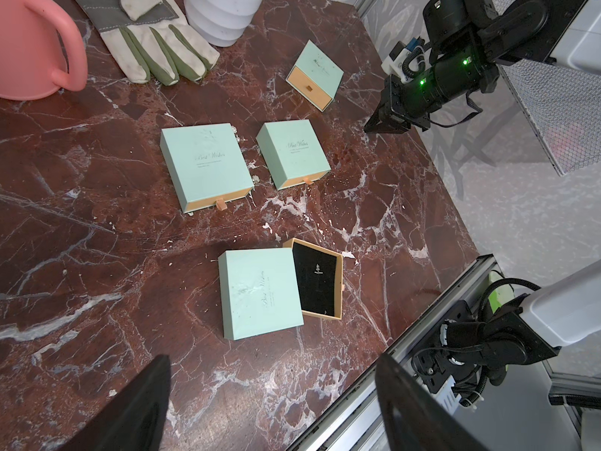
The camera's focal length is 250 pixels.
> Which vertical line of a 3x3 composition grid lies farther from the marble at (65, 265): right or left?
Right.
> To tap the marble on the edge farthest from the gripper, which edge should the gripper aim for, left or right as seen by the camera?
Left.
